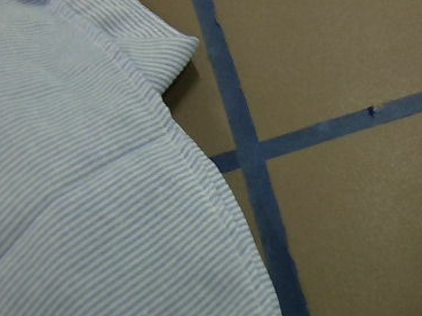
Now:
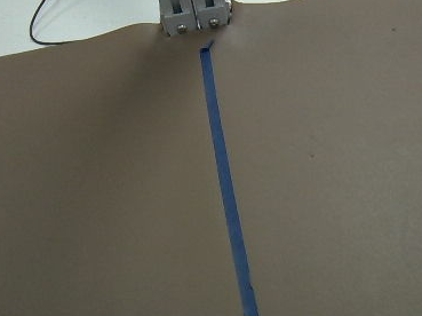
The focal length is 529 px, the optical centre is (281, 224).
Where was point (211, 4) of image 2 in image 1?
out of view
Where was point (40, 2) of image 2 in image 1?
out of view
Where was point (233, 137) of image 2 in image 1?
out of view
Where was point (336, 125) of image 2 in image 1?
out of view
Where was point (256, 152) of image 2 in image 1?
out of view
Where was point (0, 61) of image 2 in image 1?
out of view
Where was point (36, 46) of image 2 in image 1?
out of view
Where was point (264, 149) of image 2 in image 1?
out of view
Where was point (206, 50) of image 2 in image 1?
out of view
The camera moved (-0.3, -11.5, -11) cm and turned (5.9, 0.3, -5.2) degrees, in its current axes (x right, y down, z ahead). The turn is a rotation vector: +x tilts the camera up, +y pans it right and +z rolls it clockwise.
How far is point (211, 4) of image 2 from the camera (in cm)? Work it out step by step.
Match in image 1: out of view, so can't triangulate
Depth by eye ≈ 50.9 cm
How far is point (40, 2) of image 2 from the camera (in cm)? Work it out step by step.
Match in image 1: out of view, so can't triangulate
Depth by eye ≈ 77.8 cm
